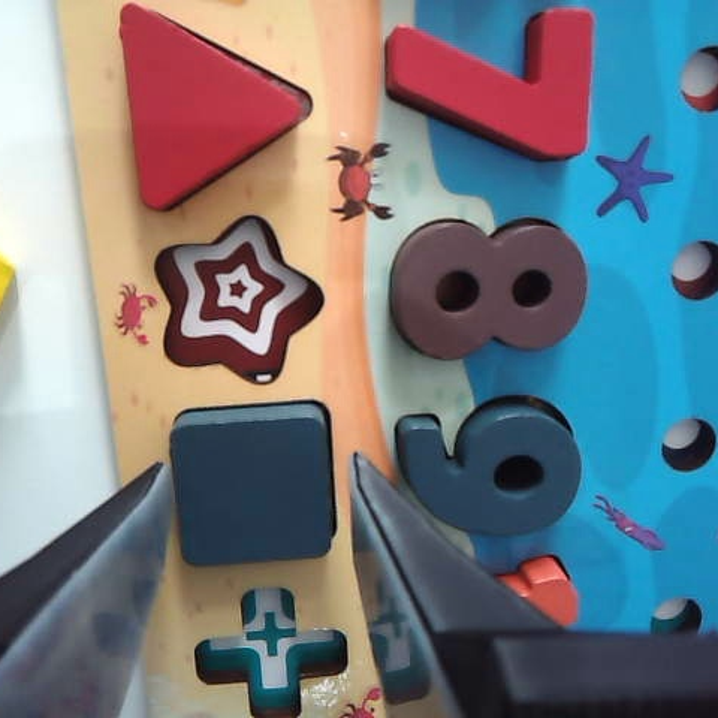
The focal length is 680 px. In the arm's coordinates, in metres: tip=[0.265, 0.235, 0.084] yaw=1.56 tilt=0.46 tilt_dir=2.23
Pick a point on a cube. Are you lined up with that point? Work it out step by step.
Cube: pixel (253, 482)
Where the gripper would land: (258, 477)
Error right in the picture ≈ -0.001 m
Error up in the picture ≈ -0.002 m
Picture right, in the arm's axes = (cos(yaw), sin(yaw)) = (cos(1.56), sin(1.56)) = (0.011, 1.000)
Picture up, in the arm's axes = (-sin(yaw), cos(yaw)) = (-1.000, 0.011)
Move = error right × picture right + error up × picture up = -0.001 × (0.011, 1.000) + (-0.002) × (-1.000, 0.011) = (0.002, -0.001) m
New position = tip + move = (0.265, 0.235) + (0.002, -0.001) = (0.267, 0.234) m
Distance to move = √(0.002² + (-0.001)²) = 0.002 m
Lined up (within 0.02 m)? 0.002 < 0.02, so yes
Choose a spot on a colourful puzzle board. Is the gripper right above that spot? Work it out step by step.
Colourful puzzle board: pixel (103, 181)
Where the gripper would land: (258, 477)
Error right in the picture ≈ -0.030 m
Error up in the picture ≈ 0.056 m
Picture right, in the arm's axes = (cos(yaw), sin(yaw)) = (cos(1.56), sin(1.56)) = (0.011, 1.000)
Picture up, in the arm's axes = (-sin(yaw), cos(yaw)) = (-1.000, 0.011)
Move = error right × picture right + error up × picture up = -0.030 × (0.011, 1.000) + 0.056 × (-1.000, 0.011) = (-0.056, -0.029) m
New position = tip + move = (0.265, 0.235) + (-0.056, -0.029) = (0.209, 0.206) m
Distance to move = √((-0.056)² + (-0.029)²) = 0.063 m
Lined up (within 0.02 m)? 0.063 ≥ 0.02, so no
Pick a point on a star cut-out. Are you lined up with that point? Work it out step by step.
Star cut-out: pixel (238, 290)
Where the gripper would land: (258, 477)
Error right in the picture ≈ -0.002 m
Error up in the picture ≈ 0.036 m
Picture right, in the arm's axes = (cos(yaw), sin(yaw)) = (cos(1.56), sin(1.56)) = (0.011, 1.000)
Picture up, in the arm's axes = (-sin(yaw), cos(yaw)) = (-1.000, 0.011)
Move = error right × picture right + error up × picture up = -0.002 × (0.011, 1.000) + 0.036 × (-1.000, 0.011) = (-0.036, -0.002) m
New position = tip + move = (0.265, 0.235) + (-0.036, -0.002) = (0.229, 0.233) m
Distance to move = √((-0.036)² + (-0.002)²) = 0.036 m
Lined up (within 0.02 m)? 0.036 ≥ 0.02, so no
